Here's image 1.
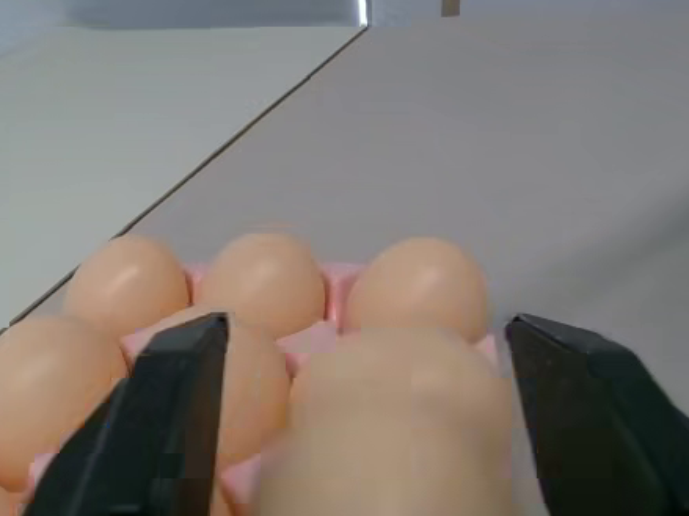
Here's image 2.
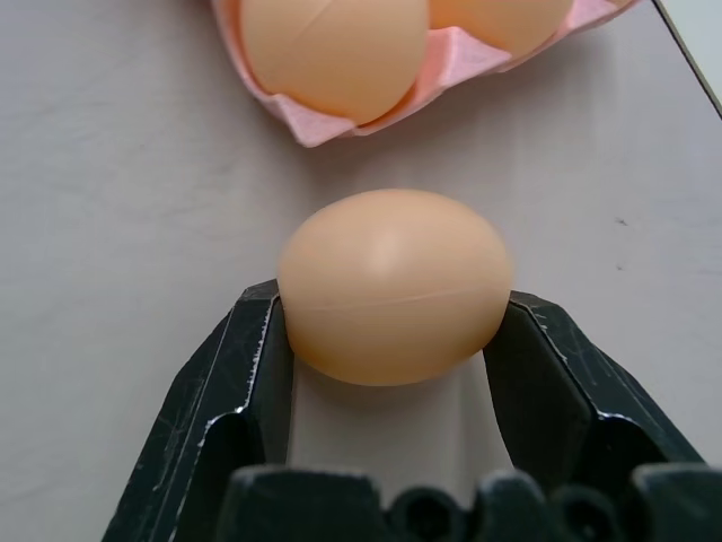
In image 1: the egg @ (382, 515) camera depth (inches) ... 3
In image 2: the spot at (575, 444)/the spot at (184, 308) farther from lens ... spot at (184, 308)
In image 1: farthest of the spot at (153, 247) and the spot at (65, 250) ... spot at (65, 250)
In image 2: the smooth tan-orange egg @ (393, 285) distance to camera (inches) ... 3
